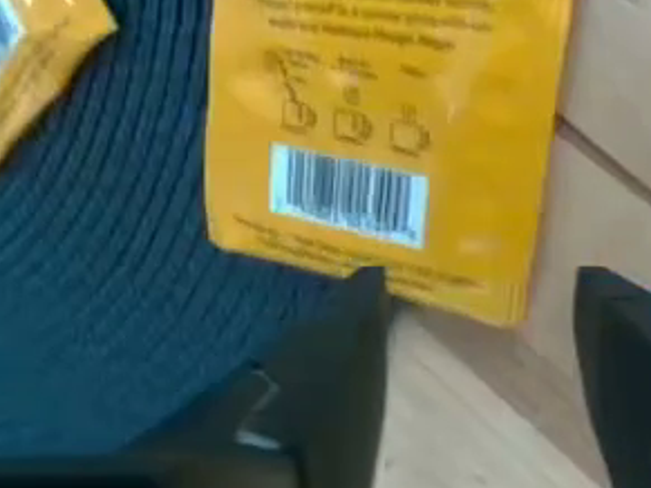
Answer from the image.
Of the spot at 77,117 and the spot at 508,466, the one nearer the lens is the spot at 508,466.
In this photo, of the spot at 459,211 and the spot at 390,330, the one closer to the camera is the spot at 459,211.
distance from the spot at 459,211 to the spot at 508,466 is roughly 48mm
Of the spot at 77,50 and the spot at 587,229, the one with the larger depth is the spot at 77,50.
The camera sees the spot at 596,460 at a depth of 119mm.
